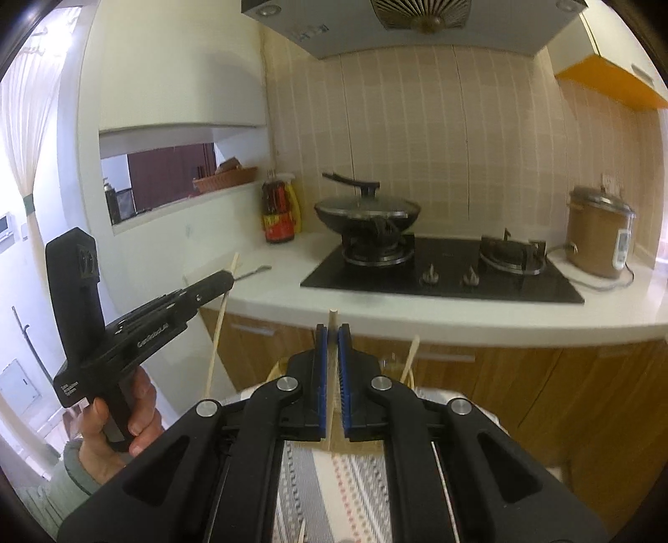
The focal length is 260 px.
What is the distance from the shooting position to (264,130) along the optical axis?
96.9 centimetres

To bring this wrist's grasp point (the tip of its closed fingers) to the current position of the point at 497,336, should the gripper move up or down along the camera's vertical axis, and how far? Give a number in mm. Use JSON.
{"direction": "down", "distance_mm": 85}

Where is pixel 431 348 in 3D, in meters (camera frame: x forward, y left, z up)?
(0.478, -0.200, -0.154)

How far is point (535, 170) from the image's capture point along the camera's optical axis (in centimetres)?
68.5

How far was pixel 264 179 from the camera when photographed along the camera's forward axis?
3.315ft

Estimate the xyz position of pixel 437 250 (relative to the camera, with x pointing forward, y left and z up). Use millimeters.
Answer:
(746, -323, 66)

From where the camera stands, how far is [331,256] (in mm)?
785

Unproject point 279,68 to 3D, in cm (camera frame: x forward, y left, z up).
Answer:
(84.5, 23.0, 88.6)

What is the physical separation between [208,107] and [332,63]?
0.515 metres

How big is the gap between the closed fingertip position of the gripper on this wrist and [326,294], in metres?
0.457

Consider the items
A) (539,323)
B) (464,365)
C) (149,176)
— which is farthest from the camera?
(149,176)

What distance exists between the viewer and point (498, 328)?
399mm

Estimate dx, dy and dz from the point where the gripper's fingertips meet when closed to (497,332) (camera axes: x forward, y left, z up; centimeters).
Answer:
(27.4, -30.9, -7.7)

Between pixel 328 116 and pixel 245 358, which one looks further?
pixel 328 116

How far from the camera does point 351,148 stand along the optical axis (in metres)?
0.921

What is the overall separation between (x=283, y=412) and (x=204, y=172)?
4.712 feet

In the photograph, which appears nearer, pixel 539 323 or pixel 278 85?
pixel 539 323

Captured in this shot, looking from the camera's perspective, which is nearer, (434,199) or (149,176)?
(434,199)

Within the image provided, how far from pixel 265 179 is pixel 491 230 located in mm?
938

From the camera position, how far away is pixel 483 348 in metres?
0.440

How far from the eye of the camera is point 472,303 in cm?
47.5

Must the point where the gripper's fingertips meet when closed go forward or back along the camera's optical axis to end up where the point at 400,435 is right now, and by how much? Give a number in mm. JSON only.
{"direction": "back", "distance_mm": 73}

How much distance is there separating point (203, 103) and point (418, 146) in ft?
2.517

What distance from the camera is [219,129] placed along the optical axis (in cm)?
81.4

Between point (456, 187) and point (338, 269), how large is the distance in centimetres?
55.7

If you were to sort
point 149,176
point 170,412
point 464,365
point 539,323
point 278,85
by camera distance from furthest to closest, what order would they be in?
point 149,176, point 278,85, point 170,412, point 464,365, point 539,323

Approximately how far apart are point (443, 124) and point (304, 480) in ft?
3.492
